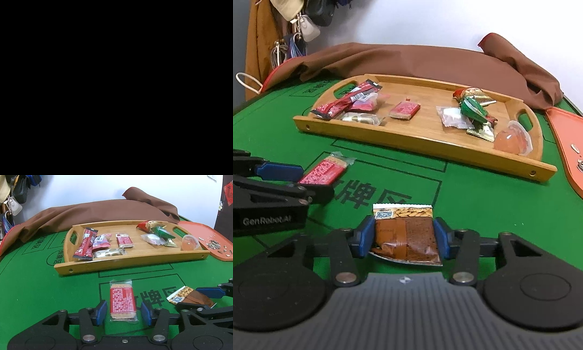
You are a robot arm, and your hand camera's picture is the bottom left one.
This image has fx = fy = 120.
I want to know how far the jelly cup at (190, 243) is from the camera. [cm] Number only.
26.9

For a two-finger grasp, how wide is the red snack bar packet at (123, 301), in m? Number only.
0.035

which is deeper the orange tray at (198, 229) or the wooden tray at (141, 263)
orange tray

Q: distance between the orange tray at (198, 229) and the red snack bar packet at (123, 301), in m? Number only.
0.559

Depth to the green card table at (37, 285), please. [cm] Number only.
19.4

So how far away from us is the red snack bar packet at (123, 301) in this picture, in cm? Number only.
16.5

